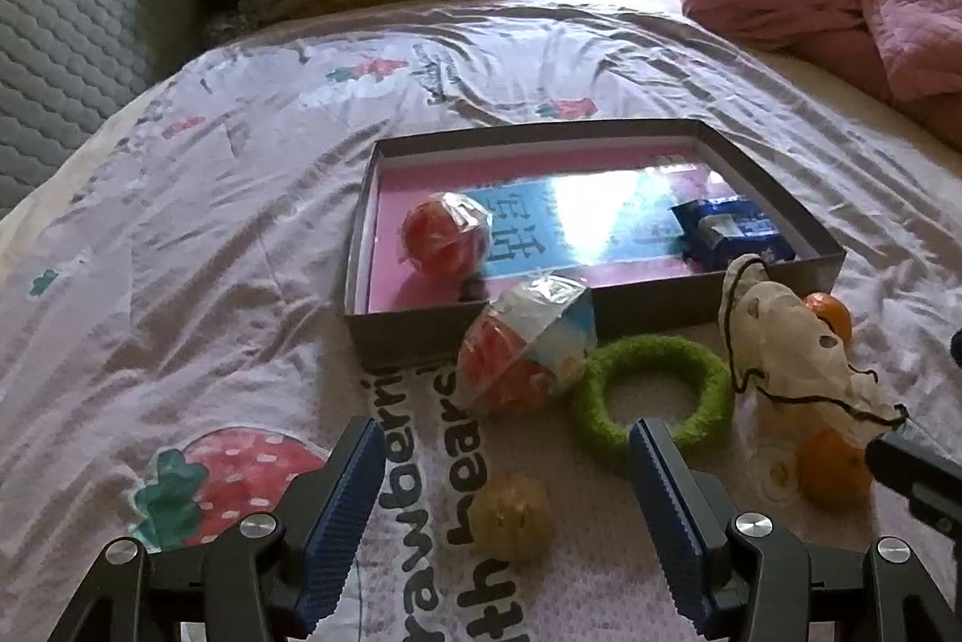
- What's the minimum gripper opening that fits around the wrapped red ball? Reply in plain English.
- The breadth of the wrapped red ball is about 0.050 m.
- I want to know how far the blue packet located at (731,228) is from the yellowish fruit located at (512,516). Reply in plain English.
- The real-world distance between the blue packet and the yellowish fruit is approximately 0.224 m.
- Give an estimate of the distance between the strawberry-print sheet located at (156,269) and the wrapped red ball located at (443,236). Reply in plain English.
- In the real scene, the strawberry-print sheet and the wrapped red ball are separated by 0.242 m, point to point.
